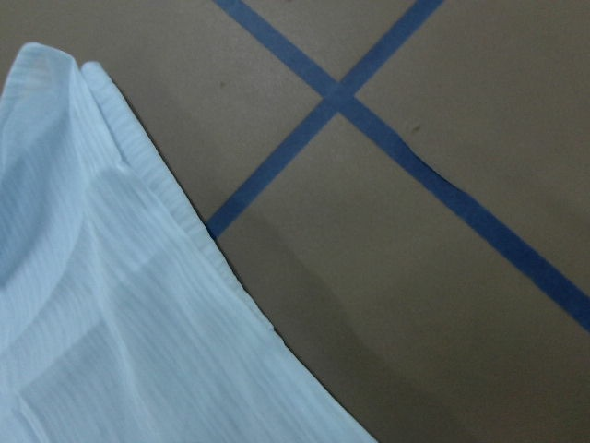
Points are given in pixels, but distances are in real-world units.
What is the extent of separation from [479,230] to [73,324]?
7.87 inches

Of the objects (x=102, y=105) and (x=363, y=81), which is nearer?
(x=363, y=81)

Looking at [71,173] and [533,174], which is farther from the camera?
[71,173]

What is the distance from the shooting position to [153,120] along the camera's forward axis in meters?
0.23

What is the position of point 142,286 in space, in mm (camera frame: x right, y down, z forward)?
(-73, 32, 204)

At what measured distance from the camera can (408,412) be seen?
17.2 cm

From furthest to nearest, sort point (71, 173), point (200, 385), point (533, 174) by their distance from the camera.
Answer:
point (71, 173)
point (200, 385)
point (533, 174)

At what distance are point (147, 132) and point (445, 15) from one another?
0.16m

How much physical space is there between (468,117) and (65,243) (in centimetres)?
20.4

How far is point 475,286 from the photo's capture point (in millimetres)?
173

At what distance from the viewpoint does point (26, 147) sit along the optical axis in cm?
23.3

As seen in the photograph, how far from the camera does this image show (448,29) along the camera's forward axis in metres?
0.19

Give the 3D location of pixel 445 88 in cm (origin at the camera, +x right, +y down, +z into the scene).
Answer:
(6.6, -5.8, 18.8)

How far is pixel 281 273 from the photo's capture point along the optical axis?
7.70 inches

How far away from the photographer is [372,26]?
7.96 inches

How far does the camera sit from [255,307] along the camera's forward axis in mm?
194

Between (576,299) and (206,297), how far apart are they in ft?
0.50

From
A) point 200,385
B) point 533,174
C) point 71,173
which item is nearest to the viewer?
point 533,174

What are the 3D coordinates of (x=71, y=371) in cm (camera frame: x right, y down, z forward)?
(-11.4, 7.7, 21.6)

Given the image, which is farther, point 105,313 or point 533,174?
point 105,313

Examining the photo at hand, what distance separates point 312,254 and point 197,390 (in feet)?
0.27

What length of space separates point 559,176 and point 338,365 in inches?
4.68

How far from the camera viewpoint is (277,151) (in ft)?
0.68
